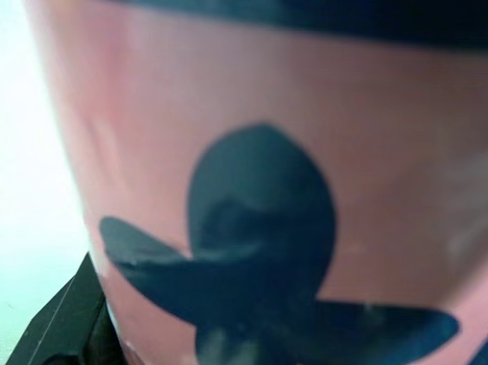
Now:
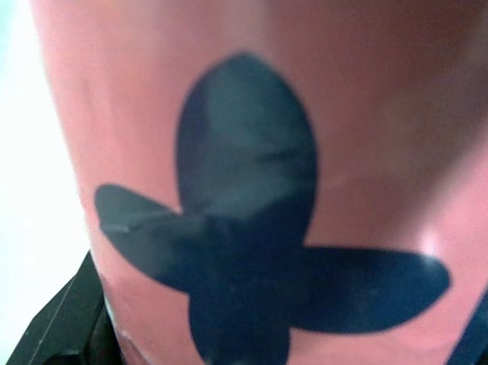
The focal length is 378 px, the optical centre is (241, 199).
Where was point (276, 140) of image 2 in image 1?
moved
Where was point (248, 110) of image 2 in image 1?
moved
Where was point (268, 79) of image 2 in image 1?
moved
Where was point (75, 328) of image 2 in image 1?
on the gripper
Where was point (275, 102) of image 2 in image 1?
moved
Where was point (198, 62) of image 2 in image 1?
moved
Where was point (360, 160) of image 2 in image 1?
moved
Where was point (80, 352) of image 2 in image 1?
on the gripper
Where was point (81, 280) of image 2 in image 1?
on the gripper
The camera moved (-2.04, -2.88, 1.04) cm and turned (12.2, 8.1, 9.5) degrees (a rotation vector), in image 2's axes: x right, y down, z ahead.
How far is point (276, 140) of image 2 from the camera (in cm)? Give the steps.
Same point in image 1: it moved, so can't triangulate
Estimated depth ≈ 4.4 cm
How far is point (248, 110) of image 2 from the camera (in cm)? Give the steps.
Same point in image 1: it moved, so can't triangulate
Estimated depth ≈ 4.4 cm
